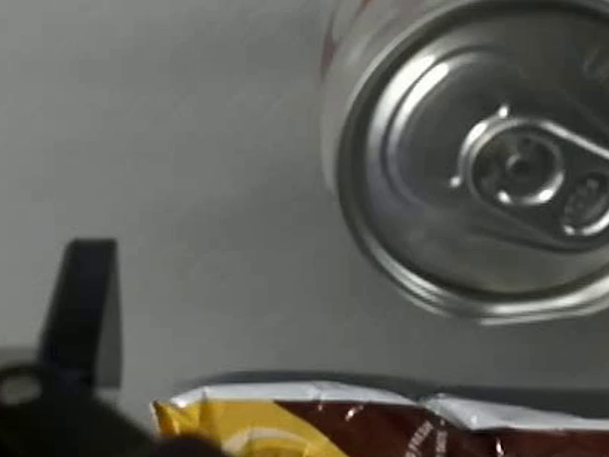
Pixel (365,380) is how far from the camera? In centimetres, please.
About 30.2 centimetres.
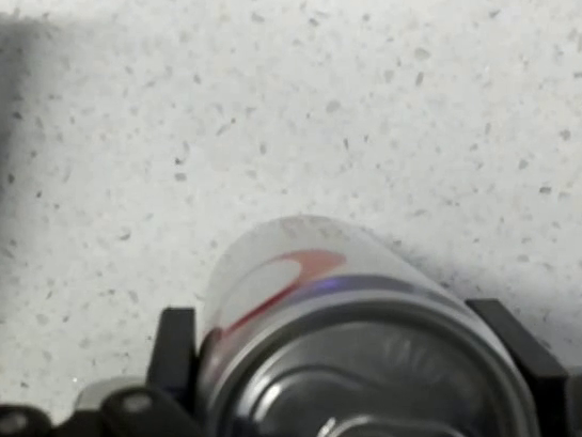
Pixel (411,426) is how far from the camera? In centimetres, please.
About 13.2 centimetres.
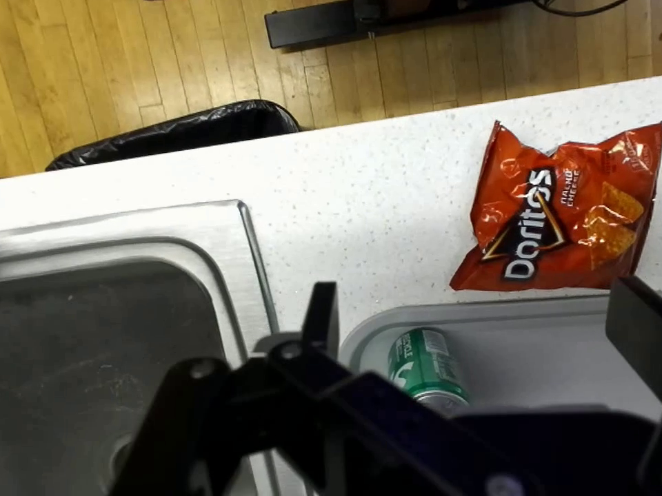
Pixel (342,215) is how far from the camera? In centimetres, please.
About 39.8 centimetres.
